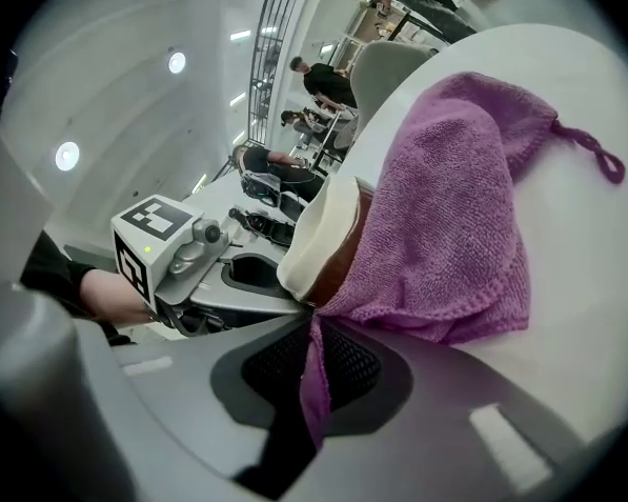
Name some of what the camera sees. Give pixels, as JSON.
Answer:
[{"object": "purple cloth", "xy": [452, 227]}]

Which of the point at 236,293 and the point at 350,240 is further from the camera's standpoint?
the point at 236,293

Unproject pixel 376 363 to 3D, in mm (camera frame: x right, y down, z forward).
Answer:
(26, 49, 59)

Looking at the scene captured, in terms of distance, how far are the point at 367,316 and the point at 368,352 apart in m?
0.03

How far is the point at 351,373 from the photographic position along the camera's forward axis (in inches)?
3.02

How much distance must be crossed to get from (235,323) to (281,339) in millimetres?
55

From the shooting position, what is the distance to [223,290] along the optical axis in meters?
0.12

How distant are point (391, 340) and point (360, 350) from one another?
0.69 inches

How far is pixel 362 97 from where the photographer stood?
0.47 m

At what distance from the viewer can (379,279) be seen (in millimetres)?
79

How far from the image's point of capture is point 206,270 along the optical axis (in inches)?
5.09

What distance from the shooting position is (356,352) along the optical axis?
2.91 inches

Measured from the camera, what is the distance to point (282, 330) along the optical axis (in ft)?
0.28

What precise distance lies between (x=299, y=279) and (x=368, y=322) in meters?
0.05

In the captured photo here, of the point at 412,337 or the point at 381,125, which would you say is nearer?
the point at 412,337

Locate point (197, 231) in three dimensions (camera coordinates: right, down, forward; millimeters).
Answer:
(-107, -16, 127)

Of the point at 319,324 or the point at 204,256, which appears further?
the point at 204,256

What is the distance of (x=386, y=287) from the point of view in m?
0.09
